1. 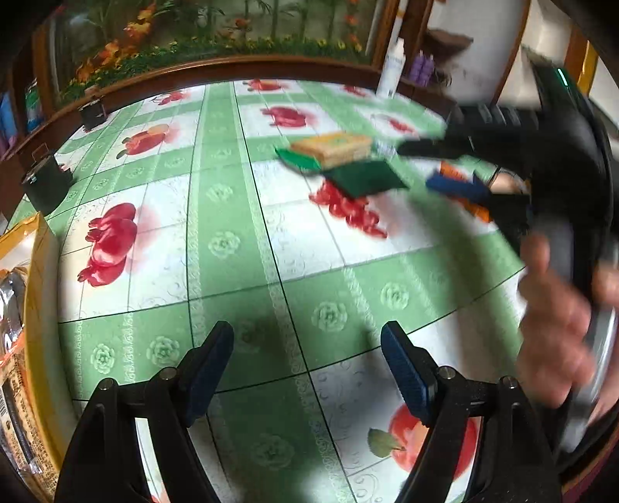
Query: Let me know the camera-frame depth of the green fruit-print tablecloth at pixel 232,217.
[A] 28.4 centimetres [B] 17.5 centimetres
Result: [B] 17.5 centimetres
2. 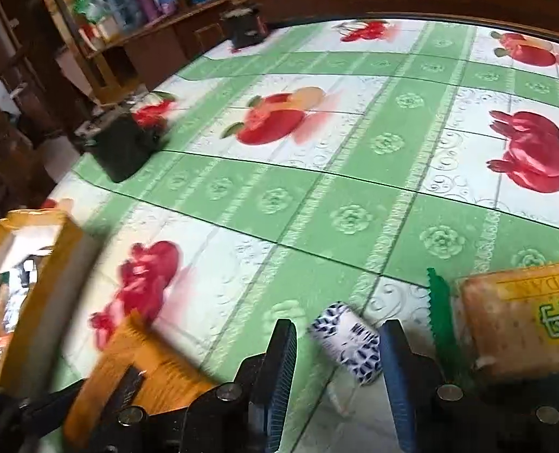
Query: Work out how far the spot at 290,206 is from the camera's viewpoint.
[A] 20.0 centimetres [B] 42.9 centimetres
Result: [A] 20.0 centimetres
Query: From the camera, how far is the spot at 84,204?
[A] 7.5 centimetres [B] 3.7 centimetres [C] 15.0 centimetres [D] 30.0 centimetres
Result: [D] 30.0 centimetres
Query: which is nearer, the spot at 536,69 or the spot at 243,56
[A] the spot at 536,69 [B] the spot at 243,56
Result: [A] the spot at 536,69
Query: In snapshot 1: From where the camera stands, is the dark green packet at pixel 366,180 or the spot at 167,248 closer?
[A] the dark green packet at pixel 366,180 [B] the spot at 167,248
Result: [B] the spot at 167,248
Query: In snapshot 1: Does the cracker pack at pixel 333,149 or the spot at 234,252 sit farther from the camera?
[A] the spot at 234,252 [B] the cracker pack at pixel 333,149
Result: [B] the cracker pack at pixel 333,149
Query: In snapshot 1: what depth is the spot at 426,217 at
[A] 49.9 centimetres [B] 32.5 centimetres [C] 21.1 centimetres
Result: [C] 21.1 centimetres
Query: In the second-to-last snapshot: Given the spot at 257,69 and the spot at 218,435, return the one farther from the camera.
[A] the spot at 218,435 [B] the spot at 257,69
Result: [B] the spot at 257,69
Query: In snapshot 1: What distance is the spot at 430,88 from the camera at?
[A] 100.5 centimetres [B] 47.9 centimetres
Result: [A] 100.5 centimetres
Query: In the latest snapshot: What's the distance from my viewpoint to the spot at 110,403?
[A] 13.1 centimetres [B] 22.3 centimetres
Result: [A] 13.1 centimetres
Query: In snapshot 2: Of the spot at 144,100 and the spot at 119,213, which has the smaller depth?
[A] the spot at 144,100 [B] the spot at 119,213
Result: [B] the spot at 119,213
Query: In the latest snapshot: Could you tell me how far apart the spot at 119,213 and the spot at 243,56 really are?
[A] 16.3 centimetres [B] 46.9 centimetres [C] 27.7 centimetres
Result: [C] 27.7 centimetres
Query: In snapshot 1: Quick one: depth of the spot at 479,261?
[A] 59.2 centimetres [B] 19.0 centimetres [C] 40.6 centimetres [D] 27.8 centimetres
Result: [B] 19.0 centimetres
